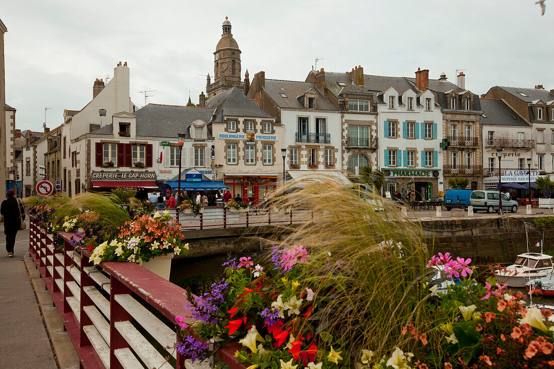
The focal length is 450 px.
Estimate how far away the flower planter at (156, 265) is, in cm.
447.3
